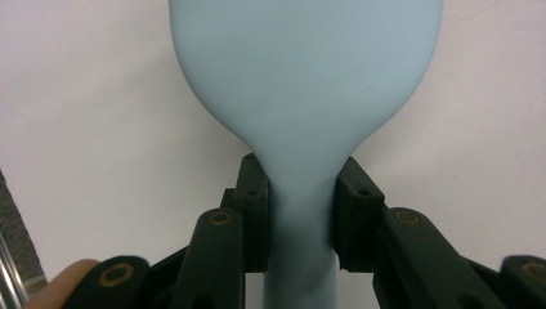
Q: Which is nearer to us in this shot, the point at (441,57) or the point at (341,198)?
A: point at (341,198)
Q: What distance separates the point at (235,216) from the camera? (Unit: metres) Leave out the unit.
A: 0.071
Q: How far from the camera would you say the point at (298,135) is? (Unit: metres) Leave out the unit.
A: 0.078
Q: Looking at this photo, what's the depth of the point at (90,22)? (Unit: metres) Leave out the unit.
A: 0.152
